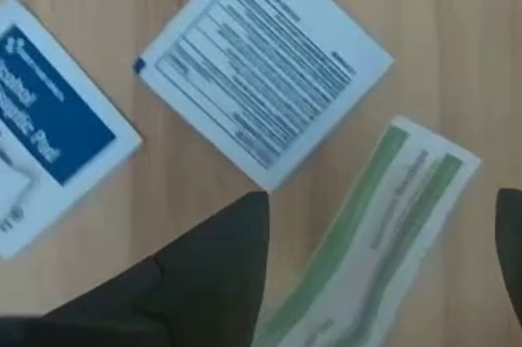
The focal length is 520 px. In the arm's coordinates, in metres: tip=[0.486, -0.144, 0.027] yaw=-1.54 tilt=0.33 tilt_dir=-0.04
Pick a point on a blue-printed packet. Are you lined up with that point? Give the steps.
Blue-printed packet: at (35, 106)
Where the gripper would land: (374, 188)
Error right in the picture ≈ -0.089 m
Error up in the picture ≈ 0.022 m
Picture right, in the arm's axes = (cos(yaw), sin(yaw)) = (cos(-1.54), sin(-1.54)) = (0.031, -1.000)
Picture up, in the arm's axes = (-sin(yaw), cos(yaw)) = (1.000, 0.031)
Move = error right × picture right + error up × picture up = -0.089 × (0.031, -1.000) + 0.022 × (1.000, 0.031) = (0.019, 0.090) m
Goal = tip + move = (0.486, -0.144) + (0.019, 0.090) = (0.505, -0.054) m
Length of the move = √(0.019² + 0.090²) = 0.092 m
Lined up (within 0.02 m)? 0.092 ≥ 0.02, so no
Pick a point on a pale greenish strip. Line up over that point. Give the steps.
Pale greenish strip: at (367, 262)
Where the gripper would land: (374, 188)
Error right in the picture ≈ -0.002 m
Error up in the picture ≈ -0.021 m
Picture right, in the arm's axes = (cos(yaw), sin(yaw)) = (cos(-1.54), sin(-1.54)) = (0.031, -1.000)
Picture up, in the arm's axes = (-sin(yaw), cos(yaw)) = (1.000, 0.031)
Move = error right × picture right + error up × picture up = -0.002 × (0.031, -1.000) + (-0.021) × (1.000, 0.031) = (-0.021, 0.001) m
Goal = tip + move = (0.486, -0.144) + (-0.021, 0.001) = (0.465, -0.143) m
Length of the move = √((-0.021)² + 0.001²) = 0.021 m
Lined up before moving (within 0.02 m)? 0.021 ≥ 0.02, so no
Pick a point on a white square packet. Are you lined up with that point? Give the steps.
White square packet: at (264, 73)
Where the gripper would land: (374, 188)
Error right in the picture ≈ -0.029 m
Error up in the picture ≈ 0.030 m
Picture right, in the arm's axes = (cos(yaw), sin(yaw)) = (cos(-1.54), sin(-1.54)) = (0.031, -1.000)
Picture up, in the arm's axes = (-sin(yaw), cos(yaw)) = (1.000, 0.031)
Move = error right × picture right + error up × picture up = -0.029 × (0.031, -1.000) + 0.030 × (1.000, 0.031) = (0.029, 0.030) m
Goal = tip + move = (0.486, -0.144) + (0.029, 0.030) = (0.515, -0.114) m
Length of the move = √(0.029² + 0.030²) = 0.042 m
Lined up (within 0.02 m)? 0.042 ≥ 0.02, so no
